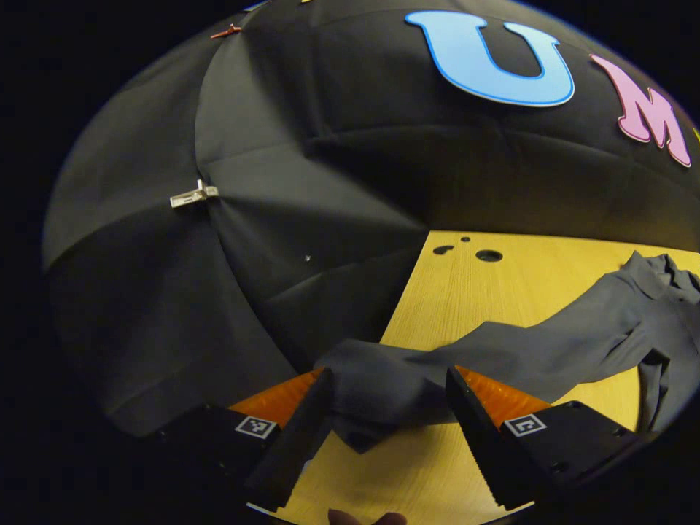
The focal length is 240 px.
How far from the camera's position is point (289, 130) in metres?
0.415

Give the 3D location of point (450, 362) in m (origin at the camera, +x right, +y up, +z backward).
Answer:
(0.088, -0.104, -0.181)

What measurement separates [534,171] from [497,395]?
1.525ft

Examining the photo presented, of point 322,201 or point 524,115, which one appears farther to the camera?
point 322,201

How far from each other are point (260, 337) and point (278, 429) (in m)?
0.429

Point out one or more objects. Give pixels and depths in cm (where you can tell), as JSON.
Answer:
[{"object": "grey long-sleeved shirt", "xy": [623, 320]}, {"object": "wooden table", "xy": [462, 299], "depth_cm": 30.4}]

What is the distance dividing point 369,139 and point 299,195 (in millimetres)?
193

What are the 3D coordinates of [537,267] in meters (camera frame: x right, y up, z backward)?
(0.334, -0.010, -0.321)

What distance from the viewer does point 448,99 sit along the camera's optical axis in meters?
0.289

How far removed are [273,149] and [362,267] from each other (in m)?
0.362

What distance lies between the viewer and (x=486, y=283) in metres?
0.323

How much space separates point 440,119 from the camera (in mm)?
326

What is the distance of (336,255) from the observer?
0.521 m

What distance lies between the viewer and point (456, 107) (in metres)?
0.294

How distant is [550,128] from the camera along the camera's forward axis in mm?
234

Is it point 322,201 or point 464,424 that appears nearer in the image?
point 464,424

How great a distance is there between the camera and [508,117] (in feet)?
0.862

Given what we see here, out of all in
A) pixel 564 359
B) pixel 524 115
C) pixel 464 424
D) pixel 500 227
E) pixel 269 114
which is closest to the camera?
pixel 464 424
